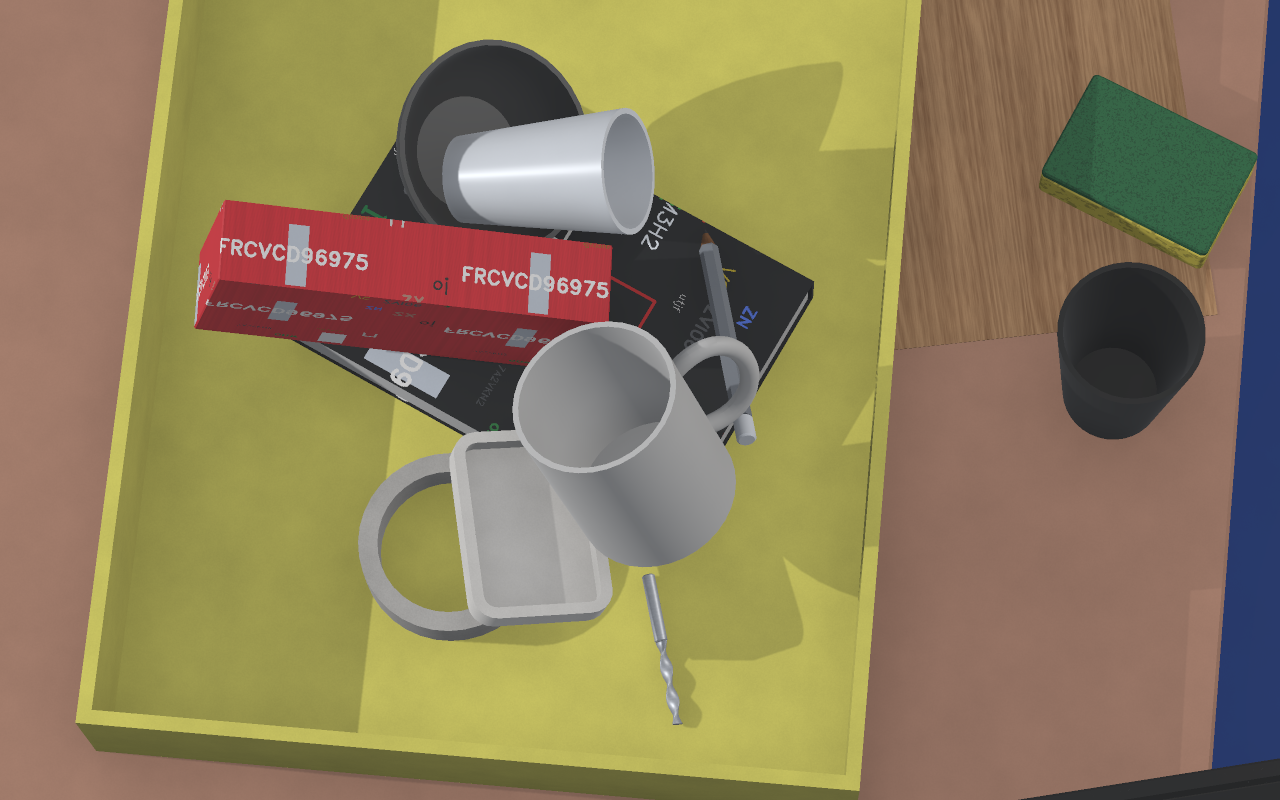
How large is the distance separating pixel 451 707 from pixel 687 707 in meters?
0.124

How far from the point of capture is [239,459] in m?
2.261

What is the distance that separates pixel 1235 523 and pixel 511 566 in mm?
922

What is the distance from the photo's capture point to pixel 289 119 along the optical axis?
2.312 m

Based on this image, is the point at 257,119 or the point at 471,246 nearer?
the point at 471,246

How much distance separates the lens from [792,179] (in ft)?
7.539

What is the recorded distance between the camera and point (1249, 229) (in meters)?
2.289

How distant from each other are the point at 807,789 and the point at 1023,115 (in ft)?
1.343

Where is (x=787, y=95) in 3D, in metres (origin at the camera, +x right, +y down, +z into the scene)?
(0.081, -0.167, 2.311)

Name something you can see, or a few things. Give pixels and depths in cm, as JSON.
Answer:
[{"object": "tray", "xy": [520, 539], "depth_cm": 219.7}, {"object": "sponge", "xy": [1147, 171], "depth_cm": 226.6}]

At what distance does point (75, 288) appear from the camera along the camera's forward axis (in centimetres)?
229.2

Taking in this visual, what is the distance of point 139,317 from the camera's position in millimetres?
2208

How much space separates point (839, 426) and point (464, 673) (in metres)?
0.240

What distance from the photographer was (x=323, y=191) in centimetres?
230.1

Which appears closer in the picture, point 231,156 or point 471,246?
point 471,246

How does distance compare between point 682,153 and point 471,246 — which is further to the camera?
point 682,153

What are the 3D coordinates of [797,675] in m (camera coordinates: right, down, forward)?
(0.083, 0.145, 2.223)

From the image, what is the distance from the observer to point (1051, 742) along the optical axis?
7.263 feet
